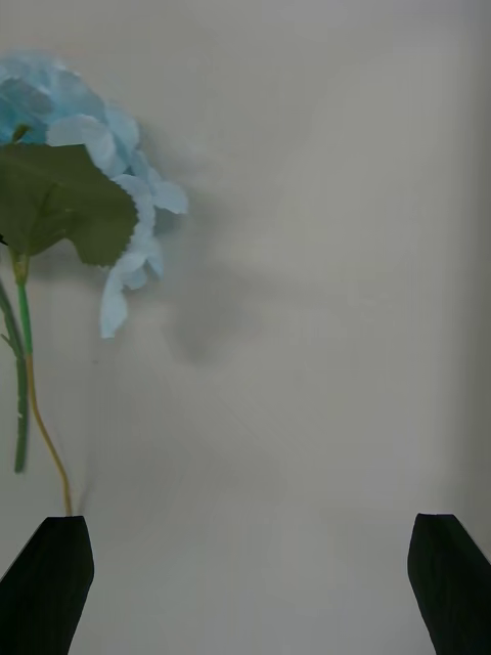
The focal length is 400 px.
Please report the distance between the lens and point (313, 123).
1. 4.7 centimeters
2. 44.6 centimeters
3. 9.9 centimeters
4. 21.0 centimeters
4.

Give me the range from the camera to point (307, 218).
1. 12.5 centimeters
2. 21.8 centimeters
2.

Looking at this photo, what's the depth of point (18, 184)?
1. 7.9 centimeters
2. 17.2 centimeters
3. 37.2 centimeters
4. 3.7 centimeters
2.

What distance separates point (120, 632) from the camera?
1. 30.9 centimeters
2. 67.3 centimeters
1.

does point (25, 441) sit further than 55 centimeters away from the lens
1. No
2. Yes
1.

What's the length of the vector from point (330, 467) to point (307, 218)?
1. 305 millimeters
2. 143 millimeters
2.

